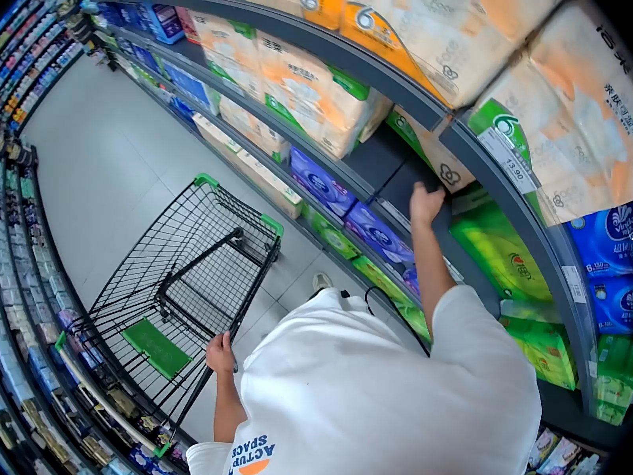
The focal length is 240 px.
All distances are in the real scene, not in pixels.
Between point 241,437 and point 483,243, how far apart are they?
63.7cm

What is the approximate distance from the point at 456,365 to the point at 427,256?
0.256 metres

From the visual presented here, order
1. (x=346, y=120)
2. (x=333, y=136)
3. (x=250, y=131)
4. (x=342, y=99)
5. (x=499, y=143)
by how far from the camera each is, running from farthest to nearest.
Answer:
(x=250, y=131), (x=333, y=136), (x=346, y=120), (x=342, y=99), (x=499, y=143)

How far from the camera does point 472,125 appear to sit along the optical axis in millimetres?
240

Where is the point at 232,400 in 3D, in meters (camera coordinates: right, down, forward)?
(-0.188, 0.376, 0.443)

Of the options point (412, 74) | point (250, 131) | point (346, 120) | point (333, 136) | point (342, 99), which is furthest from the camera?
point (250, 131)

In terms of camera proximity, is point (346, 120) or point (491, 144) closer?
point (491, 144)

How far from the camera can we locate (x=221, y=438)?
334 millimetres

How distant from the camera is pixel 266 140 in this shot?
86.9 centimetres

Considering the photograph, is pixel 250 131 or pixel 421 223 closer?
pixel 421 223

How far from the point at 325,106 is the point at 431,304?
0.433m

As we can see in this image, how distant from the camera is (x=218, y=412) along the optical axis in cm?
40.1

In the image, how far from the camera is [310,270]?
144.4cm

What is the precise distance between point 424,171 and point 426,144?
0.289 feet

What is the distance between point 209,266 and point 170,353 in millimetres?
419

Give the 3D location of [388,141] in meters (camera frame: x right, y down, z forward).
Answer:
(0.205, -0.271, 0.628)

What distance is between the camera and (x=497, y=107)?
0.193 meters

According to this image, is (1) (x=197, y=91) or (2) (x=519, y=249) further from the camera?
(1) (x=197, y=91)

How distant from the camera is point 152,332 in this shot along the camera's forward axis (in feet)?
2.475

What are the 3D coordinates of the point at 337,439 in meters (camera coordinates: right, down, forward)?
(0.023, 0.189, 0.169)

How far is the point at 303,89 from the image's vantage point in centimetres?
43.3

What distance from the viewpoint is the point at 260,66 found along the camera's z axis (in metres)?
0.451

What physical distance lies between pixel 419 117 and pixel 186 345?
107.0 centimetres
